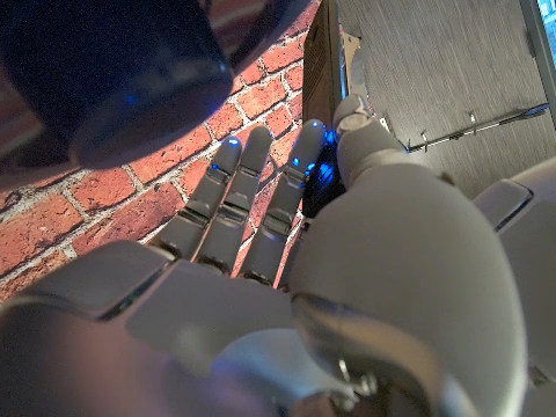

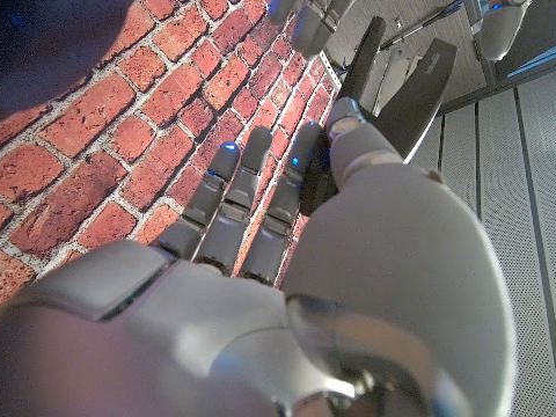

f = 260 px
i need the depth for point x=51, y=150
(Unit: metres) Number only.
0.41
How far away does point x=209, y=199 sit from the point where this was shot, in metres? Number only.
0.13
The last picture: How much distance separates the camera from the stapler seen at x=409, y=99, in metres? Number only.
0.15
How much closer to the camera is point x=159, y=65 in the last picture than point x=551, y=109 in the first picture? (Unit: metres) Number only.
0.84
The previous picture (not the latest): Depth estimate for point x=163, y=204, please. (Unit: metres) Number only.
0.48
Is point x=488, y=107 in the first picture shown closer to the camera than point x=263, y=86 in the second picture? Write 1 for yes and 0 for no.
0
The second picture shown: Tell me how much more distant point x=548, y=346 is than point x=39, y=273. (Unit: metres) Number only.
0.53
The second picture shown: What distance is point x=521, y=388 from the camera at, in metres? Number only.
0.88
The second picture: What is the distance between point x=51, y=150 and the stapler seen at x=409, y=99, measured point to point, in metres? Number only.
0.51
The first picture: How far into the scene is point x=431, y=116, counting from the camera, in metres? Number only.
1.75
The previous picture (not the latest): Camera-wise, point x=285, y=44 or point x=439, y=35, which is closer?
point x=285, y=44
